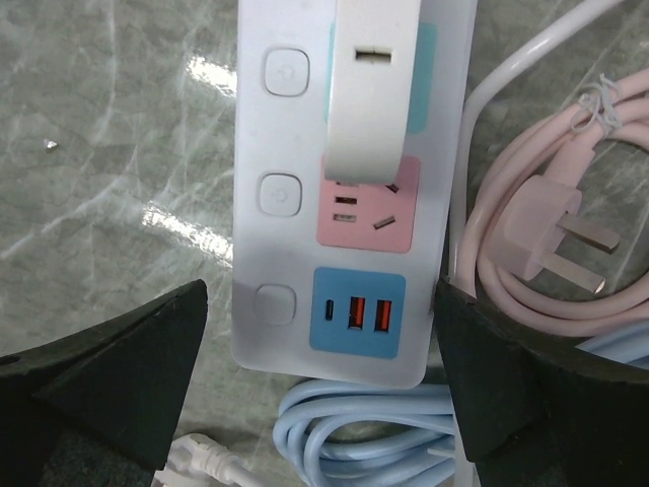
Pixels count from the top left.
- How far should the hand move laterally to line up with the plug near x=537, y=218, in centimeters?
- right 7.4 centimeters
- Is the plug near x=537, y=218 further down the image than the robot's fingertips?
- no
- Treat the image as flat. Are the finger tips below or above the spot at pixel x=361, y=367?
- above
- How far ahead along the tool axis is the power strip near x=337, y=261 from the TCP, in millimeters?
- 6 millimeters
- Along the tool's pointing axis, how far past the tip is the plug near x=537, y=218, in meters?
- 0.009 meters
